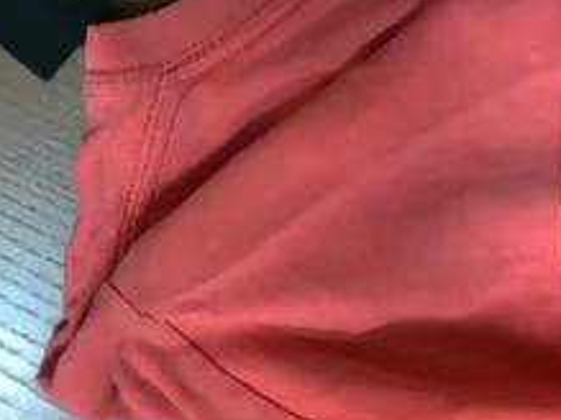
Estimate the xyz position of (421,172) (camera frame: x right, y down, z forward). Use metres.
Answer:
(0.040, -0.011, 0.254)

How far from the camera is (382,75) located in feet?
0.827

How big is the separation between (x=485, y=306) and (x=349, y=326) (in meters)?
0.041

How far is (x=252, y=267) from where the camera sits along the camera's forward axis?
249mm

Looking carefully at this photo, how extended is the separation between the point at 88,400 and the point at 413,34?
149mm

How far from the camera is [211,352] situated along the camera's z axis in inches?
9.90

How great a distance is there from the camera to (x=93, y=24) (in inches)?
9.34

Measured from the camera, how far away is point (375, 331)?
0.259 metres

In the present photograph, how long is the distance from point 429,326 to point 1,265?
132 mm

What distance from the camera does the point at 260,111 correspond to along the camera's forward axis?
0.823ft

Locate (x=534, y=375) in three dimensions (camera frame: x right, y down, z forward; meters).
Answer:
(0.075, 0.050, 0.267)

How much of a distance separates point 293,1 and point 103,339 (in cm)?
11.6

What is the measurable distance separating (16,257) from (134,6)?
85mm

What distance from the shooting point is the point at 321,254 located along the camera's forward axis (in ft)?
0.827

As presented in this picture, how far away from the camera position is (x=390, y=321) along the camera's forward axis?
0.258 meters

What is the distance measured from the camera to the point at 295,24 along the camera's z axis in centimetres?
24.9

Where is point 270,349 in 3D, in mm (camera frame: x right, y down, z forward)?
(-4, 42, 253)

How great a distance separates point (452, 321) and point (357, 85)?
76 mm
